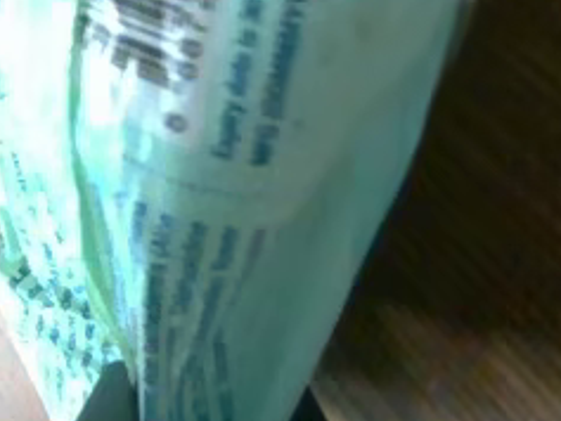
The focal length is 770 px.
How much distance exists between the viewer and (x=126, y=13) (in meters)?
0.068

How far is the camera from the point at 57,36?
7.5 centimetres

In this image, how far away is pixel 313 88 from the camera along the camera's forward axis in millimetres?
65

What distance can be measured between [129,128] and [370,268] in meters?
0.046

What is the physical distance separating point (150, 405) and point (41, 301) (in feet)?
0.136

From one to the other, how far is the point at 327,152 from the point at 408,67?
1.1 centimetres

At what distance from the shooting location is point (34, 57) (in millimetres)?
80

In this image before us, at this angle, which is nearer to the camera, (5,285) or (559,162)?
(559,162)

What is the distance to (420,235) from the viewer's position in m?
0.098

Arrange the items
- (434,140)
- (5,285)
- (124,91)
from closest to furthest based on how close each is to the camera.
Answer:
(124,91) < (434,140) < (5,285)

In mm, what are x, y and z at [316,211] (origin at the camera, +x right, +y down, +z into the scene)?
(3, 0, 73)

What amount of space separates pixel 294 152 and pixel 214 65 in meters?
0.010

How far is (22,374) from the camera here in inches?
8.36

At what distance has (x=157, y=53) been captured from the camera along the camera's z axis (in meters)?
0.066

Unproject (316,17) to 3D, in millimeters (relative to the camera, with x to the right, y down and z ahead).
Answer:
(3, -16, 63)

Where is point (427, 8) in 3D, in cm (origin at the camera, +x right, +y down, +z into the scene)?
(1.3, -1.8, 6.9)

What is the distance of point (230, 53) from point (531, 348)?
52 millimetres

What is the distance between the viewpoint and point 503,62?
8.2 cm

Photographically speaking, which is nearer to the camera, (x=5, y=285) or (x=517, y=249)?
(x=517, y=249)

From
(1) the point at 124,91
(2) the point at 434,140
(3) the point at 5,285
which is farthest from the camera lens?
(3) the point at 5,285

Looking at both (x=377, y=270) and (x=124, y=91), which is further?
(x=377, y=270)

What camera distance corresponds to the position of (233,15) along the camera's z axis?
6.2 centimetres
